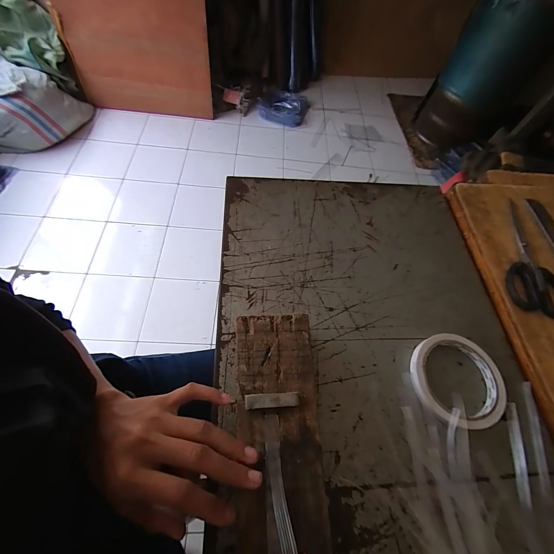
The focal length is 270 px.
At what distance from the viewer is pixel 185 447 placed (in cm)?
19.1

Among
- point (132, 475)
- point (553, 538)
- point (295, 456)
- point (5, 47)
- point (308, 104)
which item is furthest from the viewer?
point (308, 104)

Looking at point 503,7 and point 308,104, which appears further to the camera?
point 308,104

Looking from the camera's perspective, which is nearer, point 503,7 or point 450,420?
point 450,420

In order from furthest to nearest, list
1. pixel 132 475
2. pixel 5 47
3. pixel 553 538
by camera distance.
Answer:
pixel 5 47
pixel 553 538
pixel 132 475

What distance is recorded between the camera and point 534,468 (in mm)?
265

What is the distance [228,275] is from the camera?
1.099 feet

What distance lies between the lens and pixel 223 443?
200mm

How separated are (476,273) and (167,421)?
0.412m

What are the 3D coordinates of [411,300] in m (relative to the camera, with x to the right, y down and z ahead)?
(0.174, 0.030, 0.347)

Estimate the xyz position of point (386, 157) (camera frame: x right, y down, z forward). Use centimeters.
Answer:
(74.9, -81.7, 183.9)

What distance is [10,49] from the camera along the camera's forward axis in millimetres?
1372

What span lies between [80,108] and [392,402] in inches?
83.02

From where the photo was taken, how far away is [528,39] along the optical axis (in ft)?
3.894

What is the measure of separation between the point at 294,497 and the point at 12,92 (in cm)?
202.3

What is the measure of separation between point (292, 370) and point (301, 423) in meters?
0.042

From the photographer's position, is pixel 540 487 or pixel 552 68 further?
pixel 552 68

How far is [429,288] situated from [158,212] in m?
1.659

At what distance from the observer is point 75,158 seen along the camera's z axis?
1.634 meters

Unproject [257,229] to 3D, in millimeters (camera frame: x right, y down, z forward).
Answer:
(-27, -66, 374)

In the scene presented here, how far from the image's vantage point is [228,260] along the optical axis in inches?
13.57

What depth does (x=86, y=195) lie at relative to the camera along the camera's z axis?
5.288ft

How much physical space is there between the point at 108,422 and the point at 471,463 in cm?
33.1
